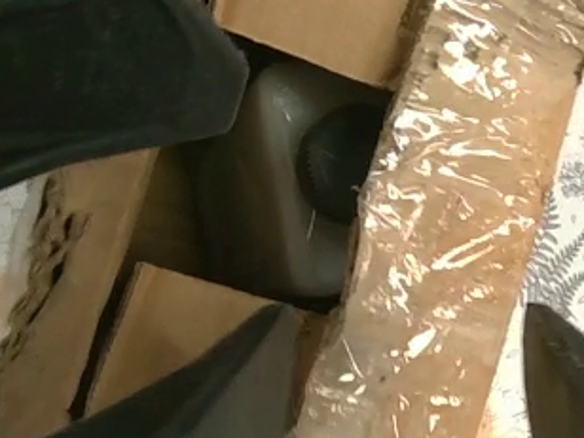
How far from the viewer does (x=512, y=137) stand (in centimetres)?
19.2

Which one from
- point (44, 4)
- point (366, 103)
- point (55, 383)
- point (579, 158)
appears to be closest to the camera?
point (44, 4)

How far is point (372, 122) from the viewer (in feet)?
0.700

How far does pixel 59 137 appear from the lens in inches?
3.92

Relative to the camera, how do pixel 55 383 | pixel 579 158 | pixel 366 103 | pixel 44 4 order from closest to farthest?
pixel 44 4
pixel 55 383
pixel 366 103
pixel 579 158

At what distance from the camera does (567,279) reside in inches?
17.42

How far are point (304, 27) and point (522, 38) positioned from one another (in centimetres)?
5.7

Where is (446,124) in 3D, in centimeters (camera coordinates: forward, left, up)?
(18.6, -3.9, 2.4)

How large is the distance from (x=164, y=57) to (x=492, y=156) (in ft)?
0.371

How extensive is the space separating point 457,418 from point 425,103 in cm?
8.3

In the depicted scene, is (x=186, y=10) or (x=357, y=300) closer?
(x=186, y=10)

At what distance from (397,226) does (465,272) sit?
23 millimetres

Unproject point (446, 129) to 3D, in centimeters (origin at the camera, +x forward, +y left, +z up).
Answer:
(18.6, -3.9, 2.3)

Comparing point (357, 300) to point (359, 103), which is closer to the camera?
point (357, 300)

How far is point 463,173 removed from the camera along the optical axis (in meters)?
0.189

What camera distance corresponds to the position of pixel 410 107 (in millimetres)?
183

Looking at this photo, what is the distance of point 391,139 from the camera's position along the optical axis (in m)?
0.183

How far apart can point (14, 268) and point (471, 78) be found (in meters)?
0.266

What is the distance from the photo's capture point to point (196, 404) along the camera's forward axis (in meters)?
0.095

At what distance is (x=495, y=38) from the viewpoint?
0.187m

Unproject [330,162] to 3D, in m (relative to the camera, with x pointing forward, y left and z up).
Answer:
(0.212, -0.011, 0.016)

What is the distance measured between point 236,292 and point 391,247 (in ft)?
0.134

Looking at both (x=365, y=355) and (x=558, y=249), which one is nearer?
(x=365, y=355)
